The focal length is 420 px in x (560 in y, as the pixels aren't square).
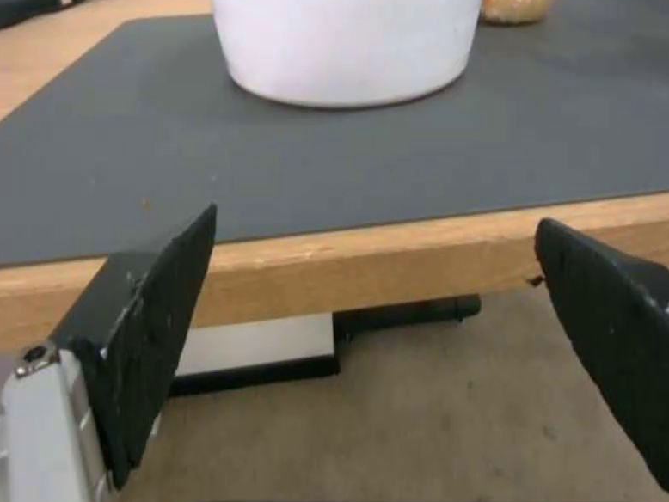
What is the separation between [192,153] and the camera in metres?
0.234

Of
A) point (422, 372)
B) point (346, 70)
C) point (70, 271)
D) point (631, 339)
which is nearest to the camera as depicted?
point (631, 339)

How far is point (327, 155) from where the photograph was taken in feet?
0.746

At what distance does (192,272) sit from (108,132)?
186 millimetres

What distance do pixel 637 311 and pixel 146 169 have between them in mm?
217

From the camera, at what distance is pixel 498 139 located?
0.764 ft

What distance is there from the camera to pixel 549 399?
1.063 metres

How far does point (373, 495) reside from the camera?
921 mm

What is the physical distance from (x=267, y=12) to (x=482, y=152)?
13.8 centimetres

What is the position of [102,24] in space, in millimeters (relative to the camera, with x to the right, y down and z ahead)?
(-280, -205, 497)

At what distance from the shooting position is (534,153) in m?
0.220

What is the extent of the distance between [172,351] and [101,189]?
0.446 feet

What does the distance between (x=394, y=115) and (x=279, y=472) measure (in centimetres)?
85.4

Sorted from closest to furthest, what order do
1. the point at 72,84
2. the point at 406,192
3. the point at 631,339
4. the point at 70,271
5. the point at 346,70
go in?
1. the point at 631,339
2. the point at 70,271
3. the point at 406,192
4. the point at 346,70
5. the point at 72,84

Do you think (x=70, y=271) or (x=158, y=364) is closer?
(x=158, y=364)

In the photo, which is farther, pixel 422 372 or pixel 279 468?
pixel 422 372

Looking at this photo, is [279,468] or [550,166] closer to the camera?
[550,166]

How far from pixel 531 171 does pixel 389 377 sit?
97.2 centimetres

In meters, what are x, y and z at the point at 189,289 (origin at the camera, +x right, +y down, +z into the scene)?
(-0.039, 0.008, 0.112)

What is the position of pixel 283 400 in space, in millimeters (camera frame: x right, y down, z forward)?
(-135, 292, 1108)

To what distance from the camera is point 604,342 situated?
0.318ft

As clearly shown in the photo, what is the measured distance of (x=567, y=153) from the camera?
219 millimetres

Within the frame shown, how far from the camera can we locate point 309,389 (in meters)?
1.124
